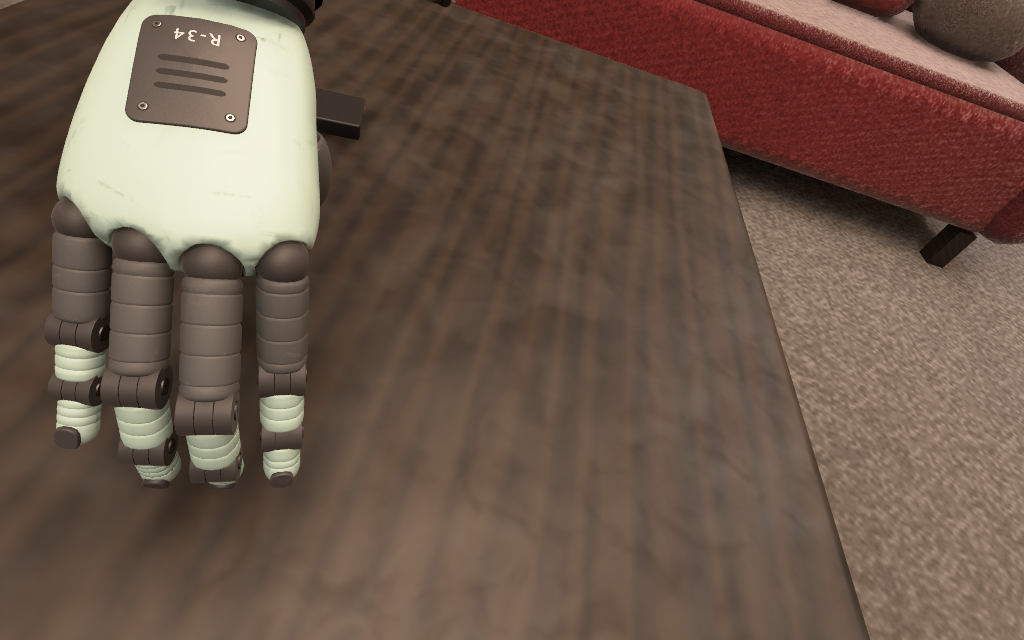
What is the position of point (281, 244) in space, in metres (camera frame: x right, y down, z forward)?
(-0.075, -0.025, 0.179)

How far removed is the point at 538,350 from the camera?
0.358 m

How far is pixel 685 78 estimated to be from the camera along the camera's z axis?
1.450 m

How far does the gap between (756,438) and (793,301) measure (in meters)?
1.193

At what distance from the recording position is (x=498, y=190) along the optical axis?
471 millimetres

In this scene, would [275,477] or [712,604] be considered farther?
[712,604]

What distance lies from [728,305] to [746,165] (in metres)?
1.665

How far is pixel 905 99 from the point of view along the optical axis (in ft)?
4.653

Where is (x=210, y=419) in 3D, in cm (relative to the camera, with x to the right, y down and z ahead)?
(-9.6, 3.2, 17.4)

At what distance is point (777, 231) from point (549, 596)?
163.1 centimetres

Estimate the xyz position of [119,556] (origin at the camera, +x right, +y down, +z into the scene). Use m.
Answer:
(-0.158, 0.095, 0.220)

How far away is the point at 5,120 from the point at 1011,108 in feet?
6.530

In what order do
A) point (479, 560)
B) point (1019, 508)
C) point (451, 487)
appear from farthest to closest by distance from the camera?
point (1019, 508), point (451, 487), point (479, 560)

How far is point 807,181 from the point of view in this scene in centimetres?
195.0

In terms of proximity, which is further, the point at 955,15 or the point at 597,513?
the point at 955,15

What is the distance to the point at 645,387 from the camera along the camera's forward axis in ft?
1.189

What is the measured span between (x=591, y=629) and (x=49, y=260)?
345 mm

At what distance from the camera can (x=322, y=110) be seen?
0.453 meters

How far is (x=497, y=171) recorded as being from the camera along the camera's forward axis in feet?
1.609

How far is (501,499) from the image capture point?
28.2 cm

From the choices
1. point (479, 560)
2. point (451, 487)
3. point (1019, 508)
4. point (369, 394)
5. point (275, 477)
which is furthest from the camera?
point (1019, 508)

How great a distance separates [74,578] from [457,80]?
53.3 centimetres

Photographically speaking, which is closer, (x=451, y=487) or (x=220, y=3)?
(x=220, y=3)
